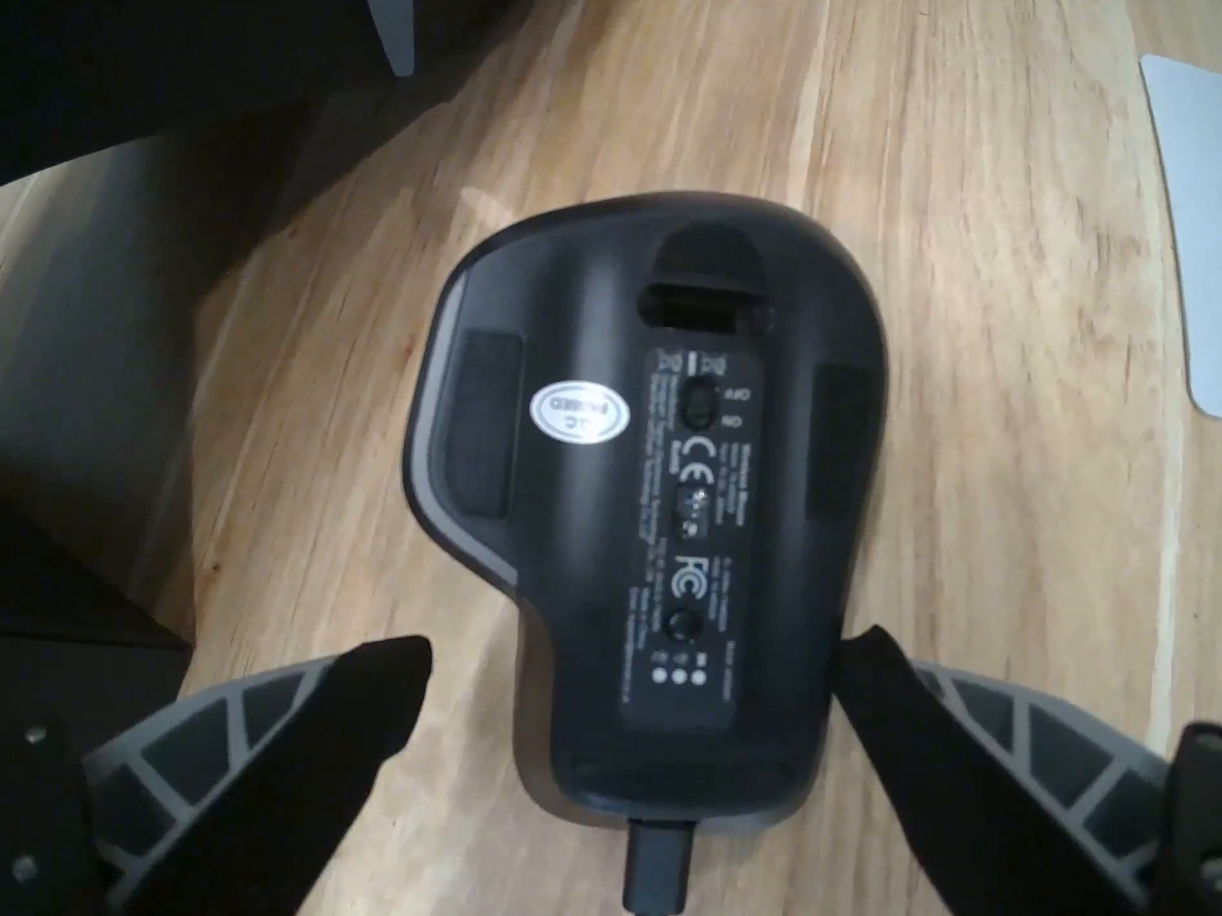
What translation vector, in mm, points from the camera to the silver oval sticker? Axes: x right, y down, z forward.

(-8, -10, 102)

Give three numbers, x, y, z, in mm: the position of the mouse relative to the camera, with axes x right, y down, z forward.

(4, 5, 101)

